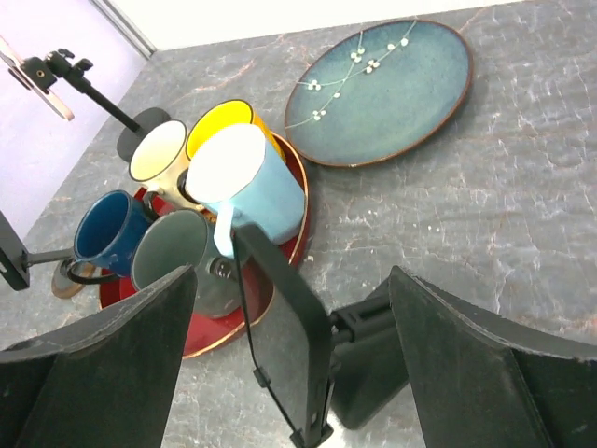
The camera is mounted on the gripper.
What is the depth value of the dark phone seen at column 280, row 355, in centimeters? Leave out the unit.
19.7
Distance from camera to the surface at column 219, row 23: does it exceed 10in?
Yes.
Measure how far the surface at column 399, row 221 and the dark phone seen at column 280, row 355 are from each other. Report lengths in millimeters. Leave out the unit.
193
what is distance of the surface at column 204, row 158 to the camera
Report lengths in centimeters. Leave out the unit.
33.0
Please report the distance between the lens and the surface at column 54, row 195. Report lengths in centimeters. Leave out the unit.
70.1
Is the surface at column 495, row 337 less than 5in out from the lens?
Yes.
